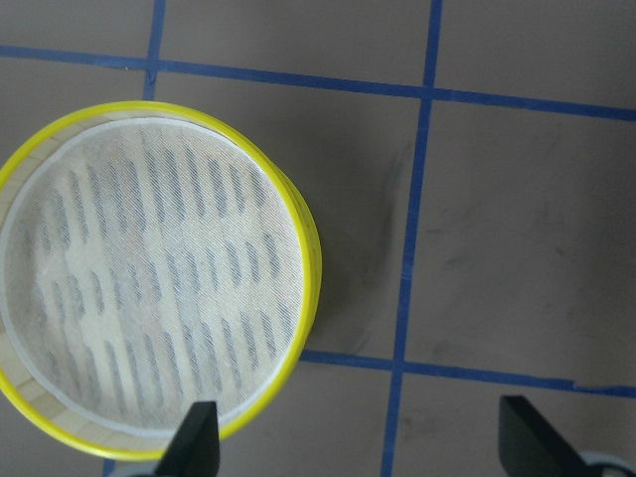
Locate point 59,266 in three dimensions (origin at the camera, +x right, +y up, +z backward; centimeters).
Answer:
(-18.2, -2.1, -31.4)

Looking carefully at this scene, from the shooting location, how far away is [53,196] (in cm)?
31.2

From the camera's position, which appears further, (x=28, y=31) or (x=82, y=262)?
(x=28, y=31)

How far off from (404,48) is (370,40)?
0.101 ft

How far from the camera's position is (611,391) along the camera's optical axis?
396 millimetres

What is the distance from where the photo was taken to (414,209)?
398 millimetres

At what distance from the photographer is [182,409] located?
31.0cm

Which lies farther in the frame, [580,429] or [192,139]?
[580,429]

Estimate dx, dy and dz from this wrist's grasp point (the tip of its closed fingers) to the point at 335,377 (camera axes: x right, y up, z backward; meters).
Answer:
(-0.001, -0.063, -0.241)

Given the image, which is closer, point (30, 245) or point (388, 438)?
point (30, 245)

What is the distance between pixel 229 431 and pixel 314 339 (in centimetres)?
13.5

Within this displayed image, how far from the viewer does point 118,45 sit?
402 millimetres

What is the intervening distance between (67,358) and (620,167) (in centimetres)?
46.2

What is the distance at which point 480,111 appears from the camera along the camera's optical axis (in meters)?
0.396

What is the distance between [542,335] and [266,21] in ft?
1.188

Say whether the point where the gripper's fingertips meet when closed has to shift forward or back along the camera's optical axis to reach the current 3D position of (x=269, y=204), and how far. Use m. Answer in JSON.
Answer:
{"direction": "forward", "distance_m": 0.153}

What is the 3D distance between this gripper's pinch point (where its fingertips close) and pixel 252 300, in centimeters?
16.4

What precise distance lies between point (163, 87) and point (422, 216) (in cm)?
25.3

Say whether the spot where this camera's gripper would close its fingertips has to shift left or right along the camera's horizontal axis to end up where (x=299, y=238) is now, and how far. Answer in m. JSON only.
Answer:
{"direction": "left", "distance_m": 0.026}

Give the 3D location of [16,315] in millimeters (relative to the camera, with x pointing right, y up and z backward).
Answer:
(-206, -54, -306)

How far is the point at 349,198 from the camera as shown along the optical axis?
0.399 m

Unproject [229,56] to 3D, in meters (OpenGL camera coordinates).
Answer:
(-0.083, 0.157, -0.400)

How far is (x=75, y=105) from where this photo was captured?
15.86 inches

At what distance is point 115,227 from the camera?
0.314 meters

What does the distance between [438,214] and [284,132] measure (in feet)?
0.496
